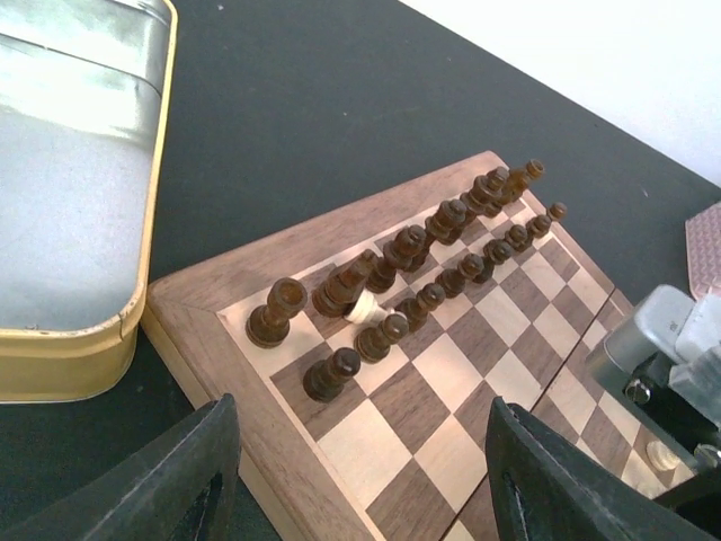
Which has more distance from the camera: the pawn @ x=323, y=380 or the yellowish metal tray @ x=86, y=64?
the yellowish metal tray
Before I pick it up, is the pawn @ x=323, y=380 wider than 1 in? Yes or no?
no
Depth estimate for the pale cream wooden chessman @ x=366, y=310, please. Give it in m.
about 0.192 m
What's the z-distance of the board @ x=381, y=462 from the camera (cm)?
about 17.2 cm
